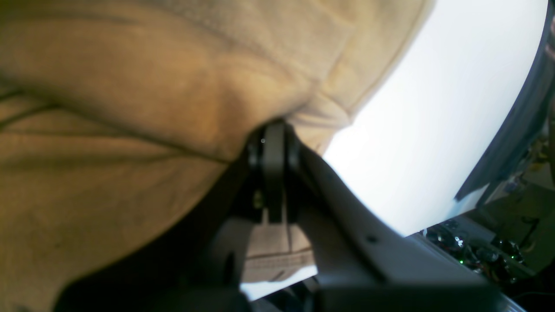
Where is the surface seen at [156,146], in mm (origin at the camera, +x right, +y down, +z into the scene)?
(-47, -4, 91)

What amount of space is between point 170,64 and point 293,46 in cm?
5.2

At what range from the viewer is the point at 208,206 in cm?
6.9

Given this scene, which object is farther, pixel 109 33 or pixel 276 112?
pixel 276 112

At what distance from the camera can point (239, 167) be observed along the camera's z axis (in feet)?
0.284

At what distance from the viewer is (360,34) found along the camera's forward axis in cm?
12.2

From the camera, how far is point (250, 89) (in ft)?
0.330

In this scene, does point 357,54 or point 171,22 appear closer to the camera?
point 171,22

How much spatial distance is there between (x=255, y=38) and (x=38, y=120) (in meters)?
0.077

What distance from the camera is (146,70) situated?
79 millimetres

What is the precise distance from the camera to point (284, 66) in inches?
4.17

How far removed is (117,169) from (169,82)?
3.7cm

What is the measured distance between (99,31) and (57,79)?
1.9 centimetres

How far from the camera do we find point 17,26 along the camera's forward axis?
61 millimetres

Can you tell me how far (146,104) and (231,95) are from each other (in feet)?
0.104

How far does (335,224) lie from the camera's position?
0.064m

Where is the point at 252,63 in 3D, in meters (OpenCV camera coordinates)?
(-0.011, -0.038, 0.098)

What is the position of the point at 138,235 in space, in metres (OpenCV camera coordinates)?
(-0.060, 0.034, 0.102)

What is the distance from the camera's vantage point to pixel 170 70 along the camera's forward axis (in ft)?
0.273

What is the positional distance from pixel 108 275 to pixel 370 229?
0.059m

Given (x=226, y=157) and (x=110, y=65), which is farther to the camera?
(x=226, y=157)
